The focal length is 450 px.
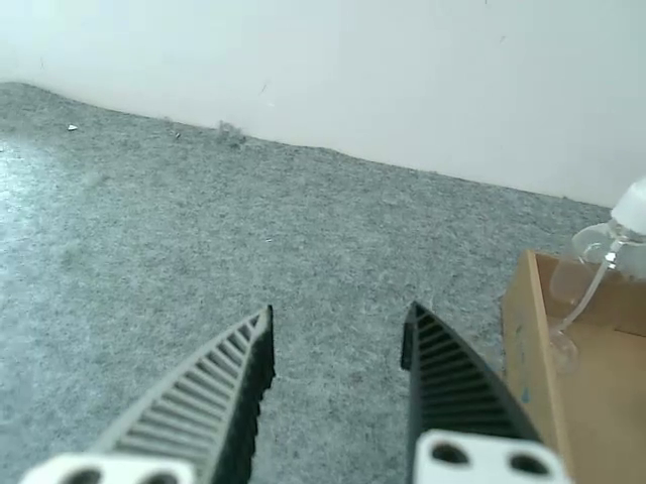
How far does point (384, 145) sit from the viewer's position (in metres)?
0.463

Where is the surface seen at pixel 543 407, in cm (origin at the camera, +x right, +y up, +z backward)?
(11.0, -8.1, -22.7)

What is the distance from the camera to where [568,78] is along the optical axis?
0.385 metres

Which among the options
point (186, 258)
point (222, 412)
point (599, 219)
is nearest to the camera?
point (222, 412)

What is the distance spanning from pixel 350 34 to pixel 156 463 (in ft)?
1.310

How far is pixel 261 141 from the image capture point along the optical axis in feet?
1.581

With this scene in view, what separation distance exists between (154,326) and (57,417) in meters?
0.074

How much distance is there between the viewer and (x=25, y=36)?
1.566ft

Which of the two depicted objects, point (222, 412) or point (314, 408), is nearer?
point (222, 412)

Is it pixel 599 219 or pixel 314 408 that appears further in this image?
pixel 599 219

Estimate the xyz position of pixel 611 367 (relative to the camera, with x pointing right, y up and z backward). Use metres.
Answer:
(0.191, -0.081, -0.303)

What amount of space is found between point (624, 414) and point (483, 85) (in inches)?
10.98

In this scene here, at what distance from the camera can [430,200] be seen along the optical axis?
16.98 inches

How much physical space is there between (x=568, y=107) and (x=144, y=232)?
37.6cm

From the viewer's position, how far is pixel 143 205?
1.276ft

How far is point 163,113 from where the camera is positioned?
19.67 inches

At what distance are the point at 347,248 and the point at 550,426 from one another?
0.641 feet

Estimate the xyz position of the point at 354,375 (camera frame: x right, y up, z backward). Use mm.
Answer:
(19, -81, -283)

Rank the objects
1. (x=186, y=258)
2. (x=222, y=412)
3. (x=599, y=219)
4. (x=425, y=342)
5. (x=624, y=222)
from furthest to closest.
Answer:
(x=599, y=219) → (x=186, y=258) → (x=624, y=222) → (x=425, y=342) → (x=222, y=412)

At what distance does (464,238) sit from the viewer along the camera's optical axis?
393 millimetres

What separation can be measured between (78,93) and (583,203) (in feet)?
1.807

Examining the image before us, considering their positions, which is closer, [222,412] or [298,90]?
[222,412]

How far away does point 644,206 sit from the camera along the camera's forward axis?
0.220 m
